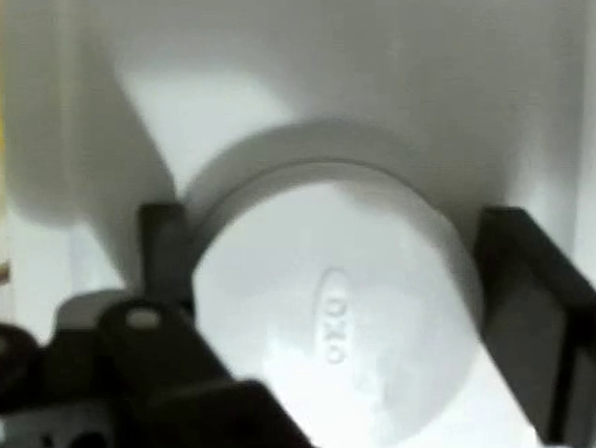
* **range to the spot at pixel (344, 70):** 6 inches
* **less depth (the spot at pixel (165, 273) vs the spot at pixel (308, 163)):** the spot at pixel (165, 273)
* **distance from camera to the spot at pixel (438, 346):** 7 inches
